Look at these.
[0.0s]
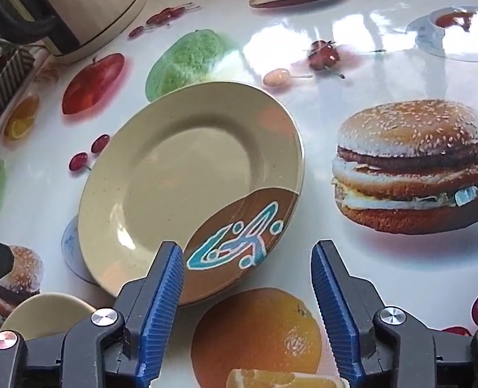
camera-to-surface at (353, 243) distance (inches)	6.4
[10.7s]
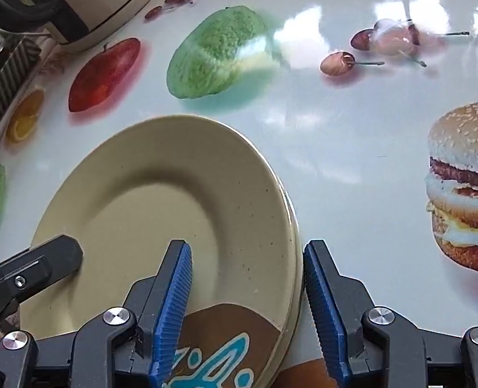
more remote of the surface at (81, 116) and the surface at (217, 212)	surface at (81, 116)
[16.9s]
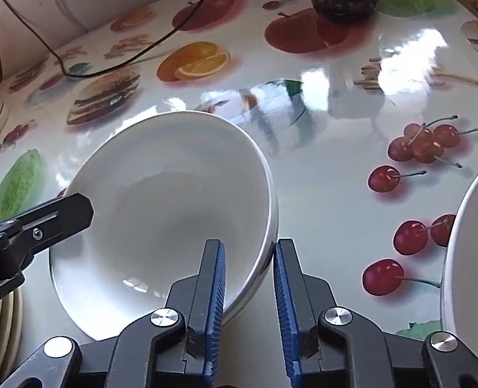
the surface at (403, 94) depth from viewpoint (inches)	8.4
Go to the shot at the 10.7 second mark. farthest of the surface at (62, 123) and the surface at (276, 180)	surface at (62, 123)
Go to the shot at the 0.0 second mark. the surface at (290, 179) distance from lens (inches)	6.6
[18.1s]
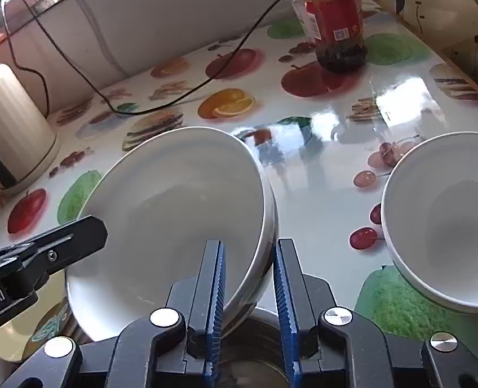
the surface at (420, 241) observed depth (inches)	7.3
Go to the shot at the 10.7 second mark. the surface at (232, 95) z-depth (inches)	7.7
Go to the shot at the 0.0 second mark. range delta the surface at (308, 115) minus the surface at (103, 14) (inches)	-5.1
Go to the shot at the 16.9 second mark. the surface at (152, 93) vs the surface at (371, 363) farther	surface at (152, 93)
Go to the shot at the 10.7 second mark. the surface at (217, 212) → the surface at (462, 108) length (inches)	4.7
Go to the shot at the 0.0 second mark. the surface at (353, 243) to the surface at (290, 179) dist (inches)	1.8
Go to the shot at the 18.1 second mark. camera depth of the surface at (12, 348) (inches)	9.9
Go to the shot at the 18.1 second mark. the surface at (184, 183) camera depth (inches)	7.1
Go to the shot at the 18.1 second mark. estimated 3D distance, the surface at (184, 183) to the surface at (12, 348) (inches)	9.8
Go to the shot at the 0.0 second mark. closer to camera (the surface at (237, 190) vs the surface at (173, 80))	surface at (237, 190)
